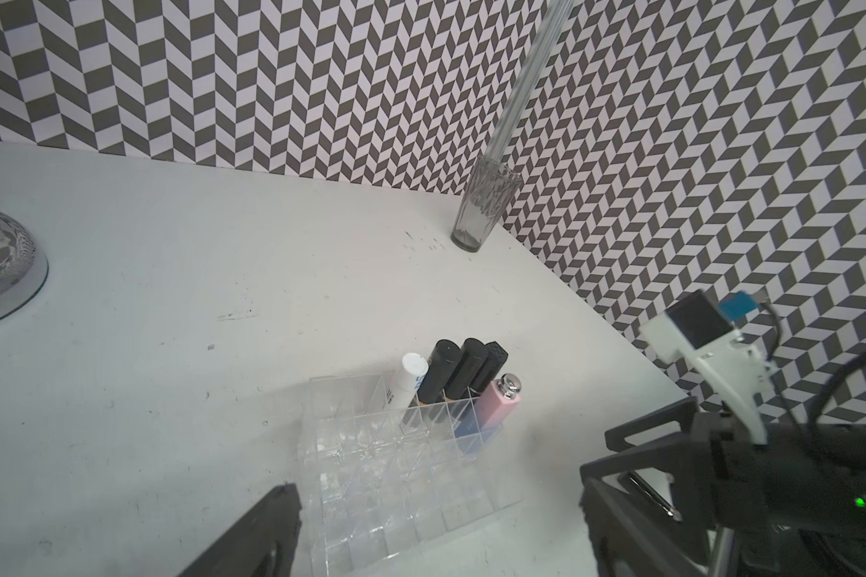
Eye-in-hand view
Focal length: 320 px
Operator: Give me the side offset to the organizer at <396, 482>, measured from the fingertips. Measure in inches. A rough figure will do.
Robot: From here, 1 in to the left.
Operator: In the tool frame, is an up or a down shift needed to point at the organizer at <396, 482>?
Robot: Move down.
